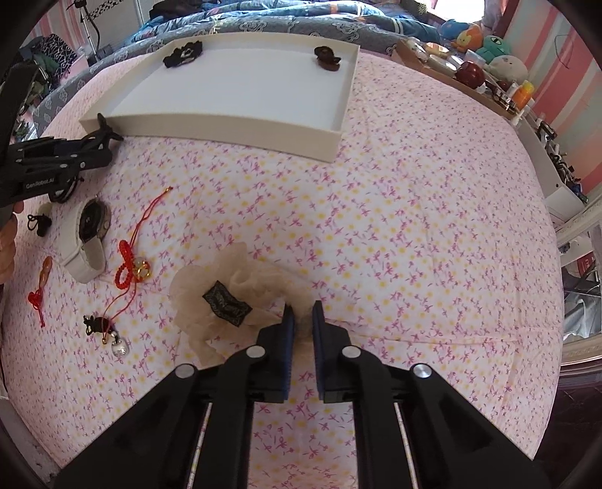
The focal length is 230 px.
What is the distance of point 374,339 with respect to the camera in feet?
0.43

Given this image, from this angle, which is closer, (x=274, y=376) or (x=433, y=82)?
(x=274, y=376)

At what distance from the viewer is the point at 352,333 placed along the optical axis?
0.13 m

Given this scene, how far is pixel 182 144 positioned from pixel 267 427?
9.25 inches

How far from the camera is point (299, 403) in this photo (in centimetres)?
11.6

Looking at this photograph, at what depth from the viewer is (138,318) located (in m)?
0.12

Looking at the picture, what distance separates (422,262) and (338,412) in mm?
118

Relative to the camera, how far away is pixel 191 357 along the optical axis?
121mm

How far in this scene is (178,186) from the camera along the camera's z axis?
0.535 feet

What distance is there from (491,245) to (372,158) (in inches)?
5.57

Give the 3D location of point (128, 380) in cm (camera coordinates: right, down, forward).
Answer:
(-12.2, 9.3, 10.7)

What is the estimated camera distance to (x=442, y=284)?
14.8 centimetres

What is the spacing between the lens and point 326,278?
145 mm

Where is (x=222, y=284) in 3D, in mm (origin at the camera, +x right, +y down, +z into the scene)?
(-43, 21, 121)

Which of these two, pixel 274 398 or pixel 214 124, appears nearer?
pixel 274 398

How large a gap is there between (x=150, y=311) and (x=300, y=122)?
201mm

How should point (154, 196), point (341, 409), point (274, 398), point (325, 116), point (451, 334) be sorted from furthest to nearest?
point (325, 116) → point (154, 196) → point (451, 334) → point (341, 409) → point (274, 398)
